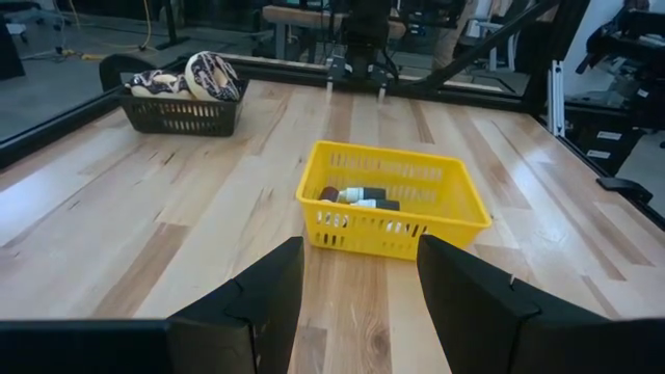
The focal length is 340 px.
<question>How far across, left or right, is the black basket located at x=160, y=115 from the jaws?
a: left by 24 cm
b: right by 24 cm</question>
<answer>a</answer>
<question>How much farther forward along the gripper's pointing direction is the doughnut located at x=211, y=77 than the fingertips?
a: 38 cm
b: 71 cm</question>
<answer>a</answer>
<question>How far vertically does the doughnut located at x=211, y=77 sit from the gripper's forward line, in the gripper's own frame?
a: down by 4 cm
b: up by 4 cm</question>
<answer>b</answer>
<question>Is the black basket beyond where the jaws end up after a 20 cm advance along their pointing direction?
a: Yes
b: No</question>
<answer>a</answer>
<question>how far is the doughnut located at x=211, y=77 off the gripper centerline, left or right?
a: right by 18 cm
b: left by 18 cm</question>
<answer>b</answer>
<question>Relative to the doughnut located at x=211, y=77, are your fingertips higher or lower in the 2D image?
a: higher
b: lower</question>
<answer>b</answer>
